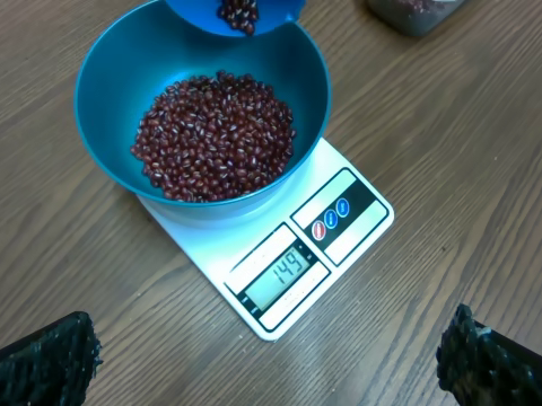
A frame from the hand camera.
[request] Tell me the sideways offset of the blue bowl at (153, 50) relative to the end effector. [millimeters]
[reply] left by 96
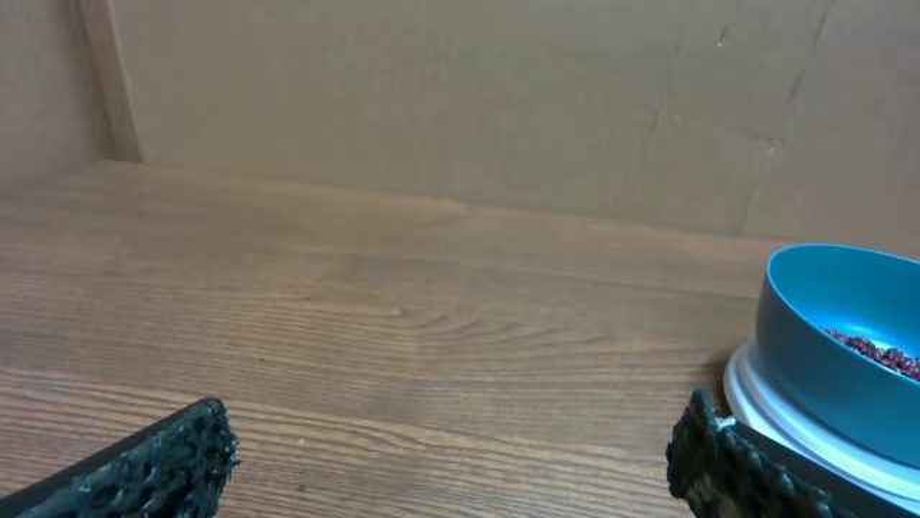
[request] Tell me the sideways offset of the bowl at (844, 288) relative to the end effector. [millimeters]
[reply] right by 293
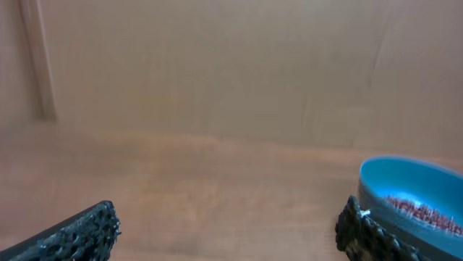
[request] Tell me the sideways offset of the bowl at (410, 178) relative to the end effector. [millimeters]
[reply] right by 286
